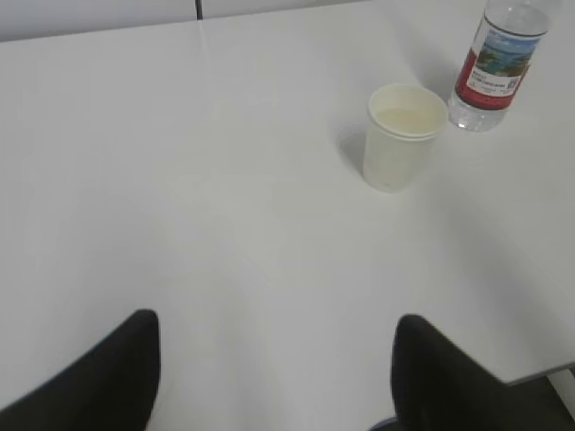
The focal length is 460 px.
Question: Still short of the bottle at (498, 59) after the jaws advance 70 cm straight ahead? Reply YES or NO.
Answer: NO

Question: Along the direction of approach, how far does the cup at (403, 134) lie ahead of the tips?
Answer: about 0.295 m

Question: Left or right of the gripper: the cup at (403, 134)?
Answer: right

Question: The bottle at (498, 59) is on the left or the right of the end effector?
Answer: right

